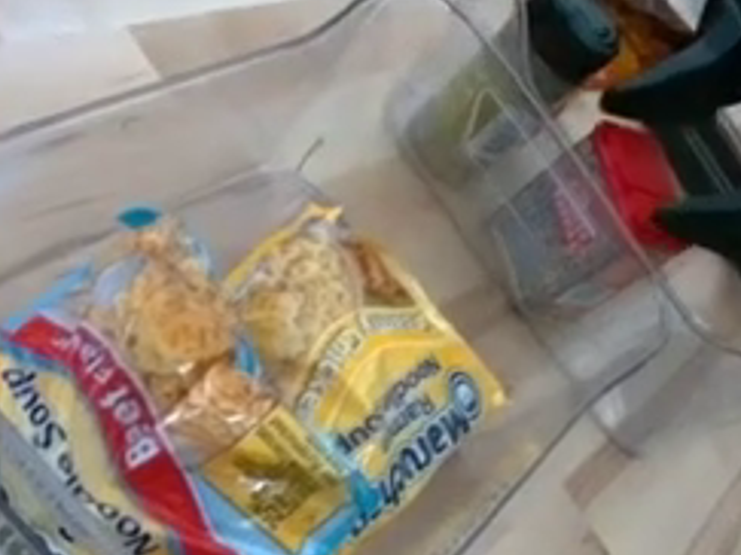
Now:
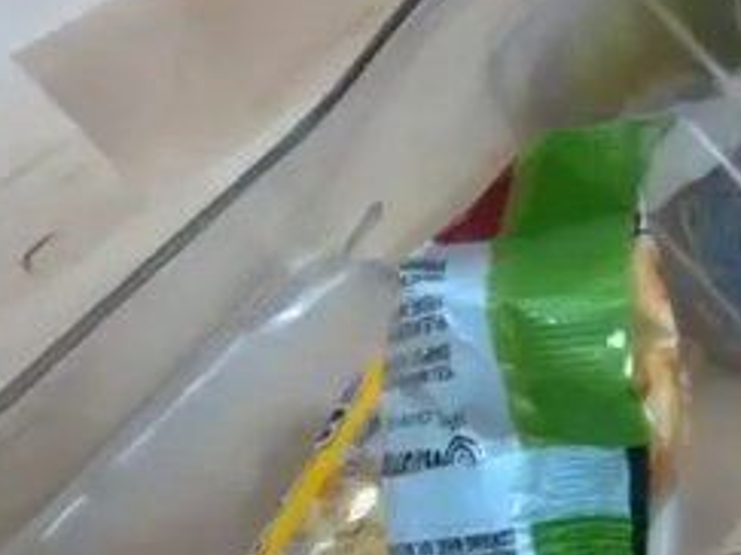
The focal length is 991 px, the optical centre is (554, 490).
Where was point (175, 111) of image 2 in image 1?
[208, 78]
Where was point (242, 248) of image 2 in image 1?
[236, 154]
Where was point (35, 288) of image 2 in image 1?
[127, 140]
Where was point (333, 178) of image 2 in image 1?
[291, 138]
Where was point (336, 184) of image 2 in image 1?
[293, 142]
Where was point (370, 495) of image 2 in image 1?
[307, 248]
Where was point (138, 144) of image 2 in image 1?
[187, 87]
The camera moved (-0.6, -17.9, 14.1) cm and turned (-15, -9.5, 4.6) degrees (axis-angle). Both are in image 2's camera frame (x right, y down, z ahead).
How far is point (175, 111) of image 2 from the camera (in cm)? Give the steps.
Match in image 1: (208, 78)
Lens distortion: small
Corrected for the turn = (208, 78) rotated by (15, 9.5, -4.6) degrees = (300, -213)
Disparity in y = -213 − 111 = -324 px
Pixels from centre = -213 − 490 = -703 px
Depth = (focal length × move down − pixels from centre × move ahead) ÷ disparity = (991 × (-17.9) − (-703) × 14.1) ÷ (-324) = (-17738.9 − (-9912.3)) ÷ (-324) = -7826.6 ÷ (-324) = 24.2 cm
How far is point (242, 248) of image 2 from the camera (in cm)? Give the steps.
Match in image 1: (236, 154)
Lens distortion: small
Corrected for the turn = (236, 154) rotated by (15, 9.5, -4.6) degrees = (343, -124)
Disparity in y = -124 − 248 = -372 px
Pixels from centre = -124 − 490 = -614 px
Depth = (focal length × move down − pixels from centre × move ahead) ÷ disparity = (991 × (-17.9) − (-614) × 14.1) ÷ (-372) = (-17738.9 − (-8657.4)) ÷ (-372) = -9081.5 ÷ (-372) = 24.4 cm
